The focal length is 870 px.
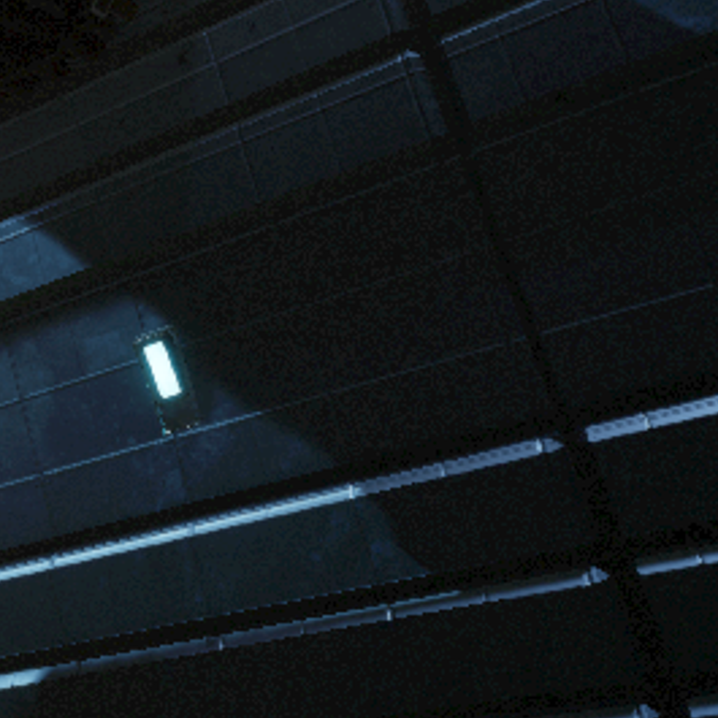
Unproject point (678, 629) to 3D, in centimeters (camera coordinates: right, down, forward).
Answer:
(211, 177, 685)

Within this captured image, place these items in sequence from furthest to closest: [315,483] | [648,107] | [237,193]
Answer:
[315,483], [237,193], [648,107]

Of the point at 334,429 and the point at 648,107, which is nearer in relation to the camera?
the point at 648,107

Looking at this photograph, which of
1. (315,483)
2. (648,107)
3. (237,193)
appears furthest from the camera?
(315,483)

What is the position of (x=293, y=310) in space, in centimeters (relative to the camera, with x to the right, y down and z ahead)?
(-59, -45, 748)

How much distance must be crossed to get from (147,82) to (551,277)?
12.5 feet

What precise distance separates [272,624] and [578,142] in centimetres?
463

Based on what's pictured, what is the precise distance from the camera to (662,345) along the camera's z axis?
685 cm

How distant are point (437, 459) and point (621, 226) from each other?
91.1 inches

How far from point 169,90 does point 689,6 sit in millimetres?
4135

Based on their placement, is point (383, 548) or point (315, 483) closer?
point (383, 548)

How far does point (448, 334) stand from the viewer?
23.6ft

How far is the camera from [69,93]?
7.62 metres

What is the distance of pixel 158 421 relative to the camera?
7.88 metres

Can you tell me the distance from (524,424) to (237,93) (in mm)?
3582

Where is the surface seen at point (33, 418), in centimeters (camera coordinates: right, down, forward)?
(-316, 56, 821)

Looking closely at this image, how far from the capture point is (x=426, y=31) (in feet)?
23.5

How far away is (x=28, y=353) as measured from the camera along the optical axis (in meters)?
8.16

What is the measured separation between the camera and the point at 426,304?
23.7 ft

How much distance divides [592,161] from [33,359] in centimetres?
530

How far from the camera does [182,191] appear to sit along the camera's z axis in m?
7.38

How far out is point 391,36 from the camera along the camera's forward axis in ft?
22.4

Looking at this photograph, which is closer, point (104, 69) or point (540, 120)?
point (540, 120)
